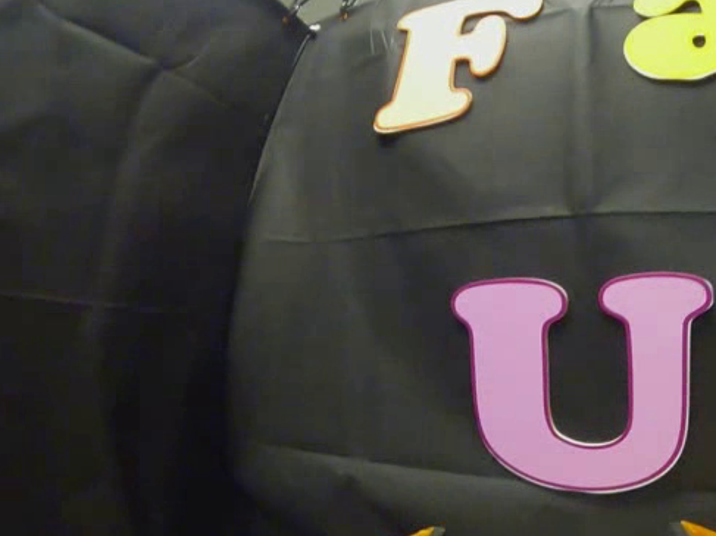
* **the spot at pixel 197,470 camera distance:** 25.6 inches.
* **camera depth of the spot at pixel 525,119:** 22.2 inches.
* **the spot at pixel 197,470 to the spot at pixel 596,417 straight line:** 23.6 inches.
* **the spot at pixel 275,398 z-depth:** 28.2 inches.
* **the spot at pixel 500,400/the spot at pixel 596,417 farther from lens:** The spot at pixel 500,400.
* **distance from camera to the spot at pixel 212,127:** 27.4 inches.
